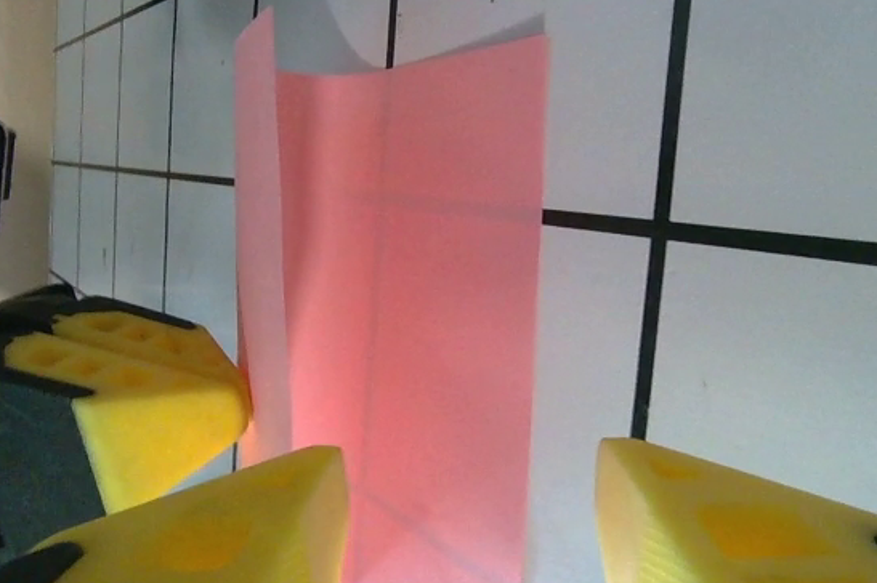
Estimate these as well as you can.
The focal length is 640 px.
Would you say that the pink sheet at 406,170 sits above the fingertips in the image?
yes
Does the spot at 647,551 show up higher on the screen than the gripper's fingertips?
no
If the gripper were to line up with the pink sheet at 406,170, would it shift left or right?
left
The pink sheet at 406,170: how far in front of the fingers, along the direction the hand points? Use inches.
4.7 inches
